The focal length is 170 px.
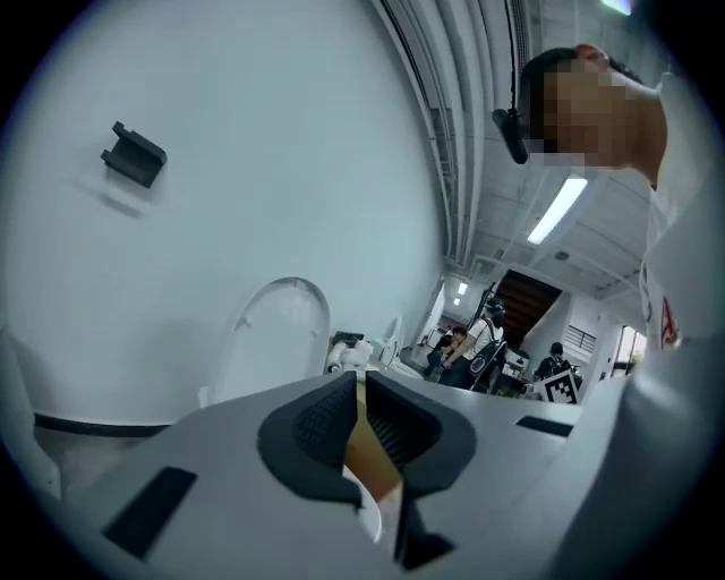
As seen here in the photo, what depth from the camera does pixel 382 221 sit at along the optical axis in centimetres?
116.3

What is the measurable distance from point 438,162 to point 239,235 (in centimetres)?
173.1

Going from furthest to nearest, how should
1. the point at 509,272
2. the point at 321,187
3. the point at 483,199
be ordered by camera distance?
the point at 509,272 → the point at 483,199 → the point at 321,187

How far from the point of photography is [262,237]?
57.6 centimetres

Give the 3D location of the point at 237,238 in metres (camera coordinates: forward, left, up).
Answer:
(0.503, 0.429, 0.177)

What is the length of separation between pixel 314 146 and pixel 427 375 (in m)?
3.19

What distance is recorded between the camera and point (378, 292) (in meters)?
1.50

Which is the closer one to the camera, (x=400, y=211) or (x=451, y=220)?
(x=400, y=211)

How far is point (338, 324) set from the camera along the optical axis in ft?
3.85

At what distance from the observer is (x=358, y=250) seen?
42.25 inches

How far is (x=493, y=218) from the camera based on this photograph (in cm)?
201.0

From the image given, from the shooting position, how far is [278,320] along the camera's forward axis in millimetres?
483

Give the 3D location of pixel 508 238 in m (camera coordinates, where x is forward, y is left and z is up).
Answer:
(2.167, -2.319, 0.812)

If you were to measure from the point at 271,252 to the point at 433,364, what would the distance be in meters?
2.90

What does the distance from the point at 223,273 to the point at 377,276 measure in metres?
1.08

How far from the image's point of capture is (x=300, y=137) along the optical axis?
1.684 feet

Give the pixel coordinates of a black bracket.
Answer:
[135,152]

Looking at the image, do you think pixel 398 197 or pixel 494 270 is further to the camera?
pixel 494 270
